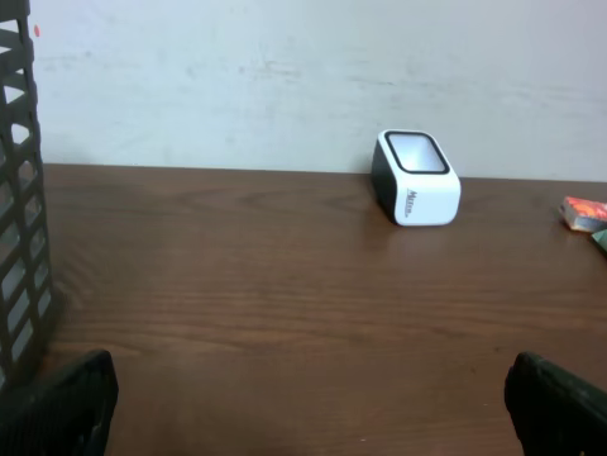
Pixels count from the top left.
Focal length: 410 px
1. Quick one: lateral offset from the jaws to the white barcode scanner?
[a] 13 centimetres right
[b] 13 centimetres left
[a] 13 centimetres right
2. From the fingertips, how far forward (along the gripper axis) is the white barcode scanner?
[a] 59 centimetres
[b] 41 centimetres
[b] 41 centimetres
